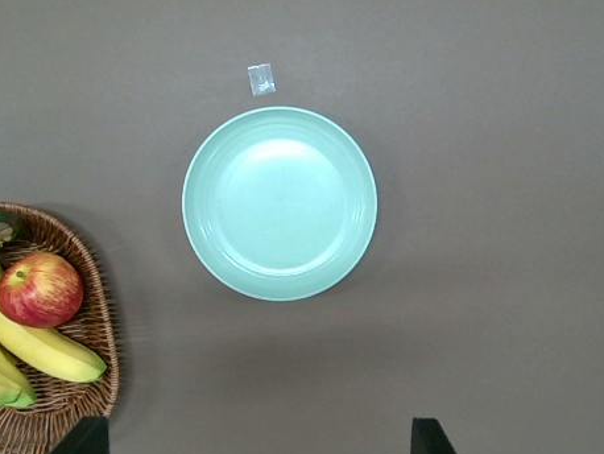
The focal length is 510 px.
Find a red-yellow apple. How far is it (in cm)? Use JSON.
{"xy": [40, 292], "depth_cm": 48.9}
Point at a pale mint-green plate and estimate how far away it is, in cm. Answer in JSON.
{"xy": [280, 199], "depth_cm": 53.6}
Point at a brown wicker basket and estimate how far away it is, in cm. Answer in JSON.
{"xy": [9, 433], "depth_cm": 55.5}
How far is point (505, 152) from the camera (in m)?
0.53
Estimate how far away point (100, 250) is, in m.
0.55
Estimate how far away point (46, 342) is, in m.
0.51
